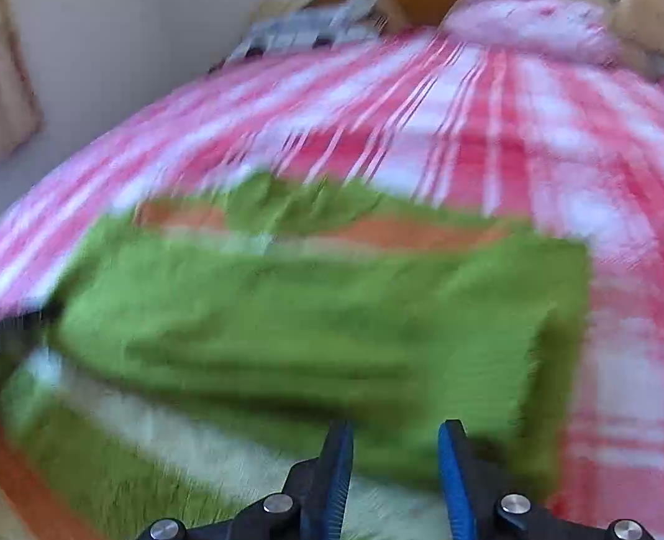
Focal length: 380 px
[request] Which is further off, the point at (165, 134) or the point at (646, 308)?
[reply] the point at (165, 134)
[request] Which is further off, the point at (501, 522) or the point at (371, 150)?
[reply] the point at (371, 150)
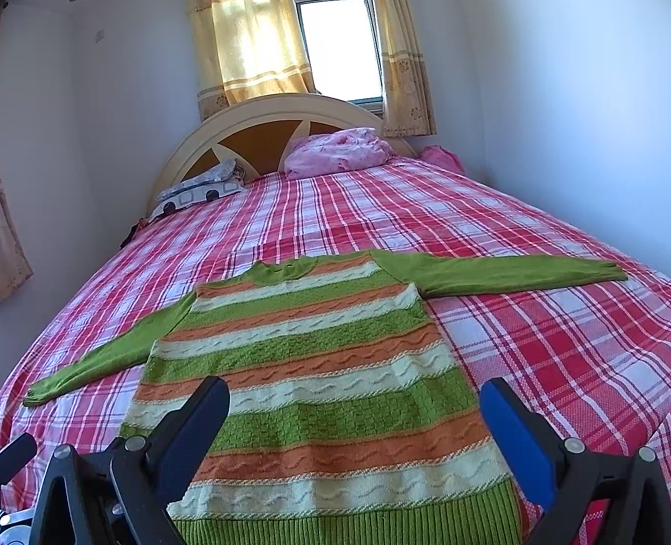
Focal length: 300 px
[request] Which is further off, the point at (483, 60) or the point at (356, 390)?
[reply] the point at (483, 60)
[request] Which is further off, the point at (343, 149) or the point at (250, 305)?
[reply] the point at (343, 149)
